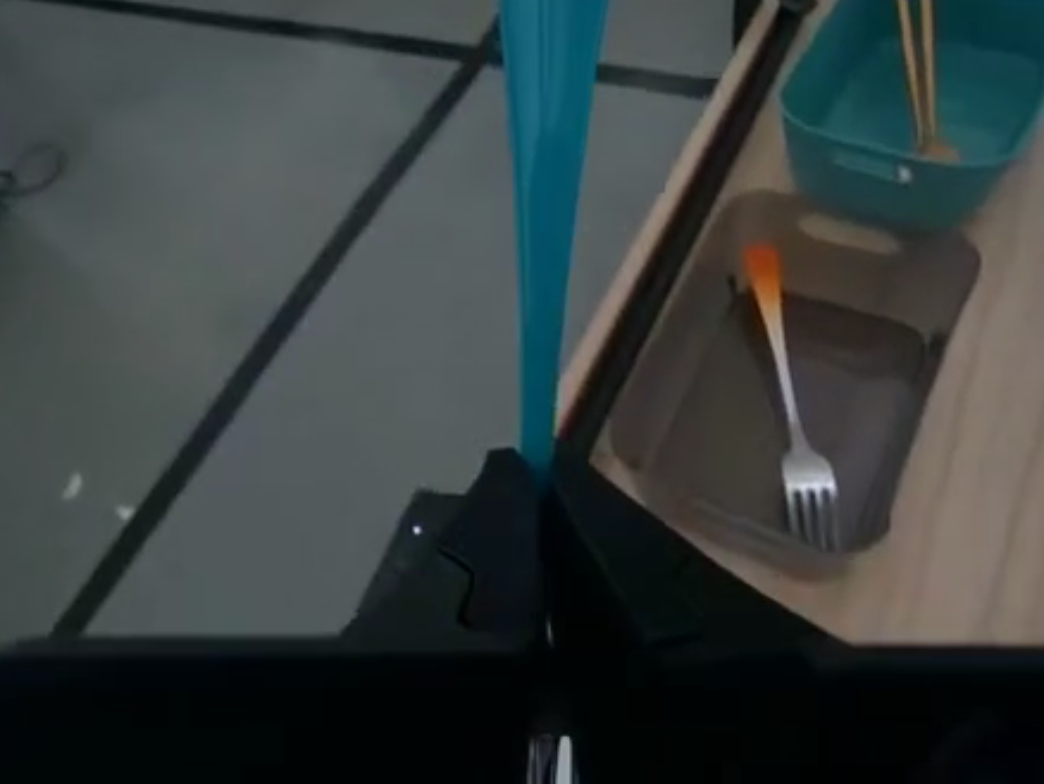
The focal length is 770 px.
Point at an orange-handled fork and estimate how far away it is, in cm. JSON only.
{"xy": [811, 487], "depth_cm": 40.4}
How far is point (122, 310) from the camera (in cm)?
194.8
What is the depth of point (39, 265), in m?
2.135
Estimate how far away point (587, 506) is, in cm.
8.6
